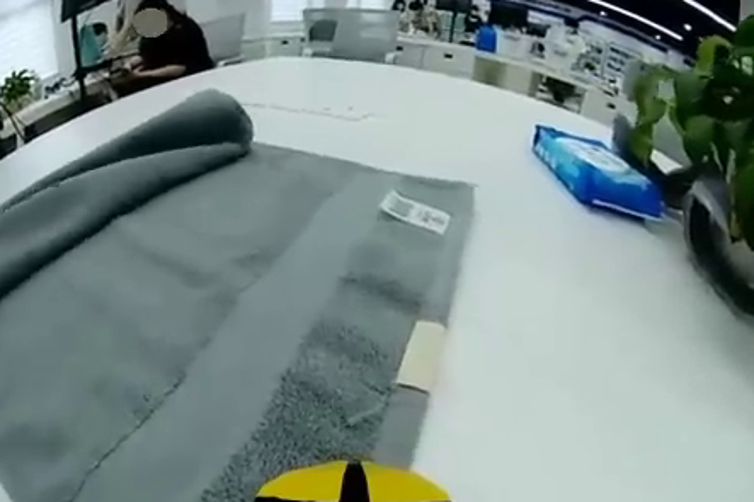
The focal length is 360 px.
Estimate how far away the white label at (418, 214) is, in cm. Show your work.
Actual span ≈ 4.9 cm
Edges: (383, 200), (447, 226)
Span in the image = √((447 - 383)² + (226 - 200)²) = 69 px
Distance from the camera = focal length × actual span / span in the image = 360 × 4.9 / 69 = 25.6 cm
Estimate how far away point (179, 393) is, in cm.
13.5
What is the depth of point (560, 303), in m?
0.186
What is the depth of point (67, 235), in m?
0.210
